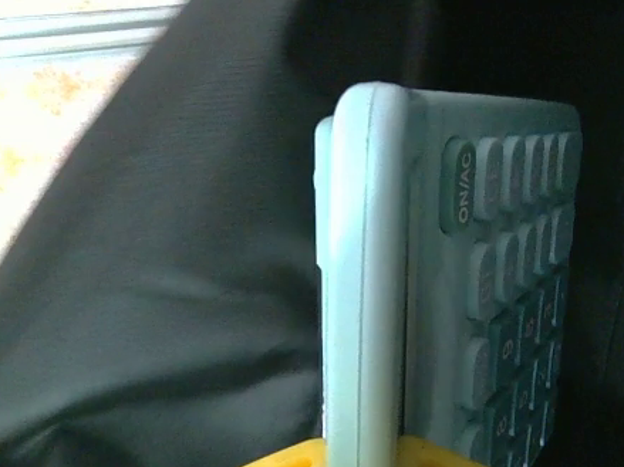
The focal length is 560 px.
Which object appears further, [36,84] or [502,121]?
[36,84]

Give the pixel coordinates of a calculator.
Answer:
(482,293)

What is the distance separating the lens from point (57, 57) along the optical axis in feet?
1.973

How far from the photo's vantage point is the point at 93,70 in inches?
24.22

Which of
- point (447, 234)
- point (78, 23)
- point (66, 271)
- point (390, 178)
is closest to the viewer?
point (390, 178)

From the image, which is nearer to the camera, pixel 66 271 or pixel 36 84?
pixel 66 271

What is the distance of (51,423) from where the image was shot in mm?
153

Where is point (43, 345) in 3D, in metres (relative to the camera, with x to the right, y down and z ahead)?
(-0.068, 0.029, 0.149)

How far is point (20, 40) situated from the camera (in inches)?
23.13

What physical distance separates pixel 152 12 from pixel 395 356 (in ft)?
2.020

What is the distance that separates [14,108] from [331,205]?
62.4 centimetres

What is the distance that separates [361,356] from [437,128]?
0.122 ft

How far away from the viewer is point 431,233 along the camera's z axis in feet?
0.282

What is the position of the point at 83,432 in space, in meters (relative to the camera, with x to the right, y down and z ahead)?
(-0.062, 0.054, 0.155)

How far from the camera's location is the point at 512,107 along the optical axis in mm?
107

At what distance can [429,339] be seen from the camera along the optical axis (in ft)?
0.301

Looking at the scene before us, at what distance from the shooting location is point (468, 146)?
0.087 m
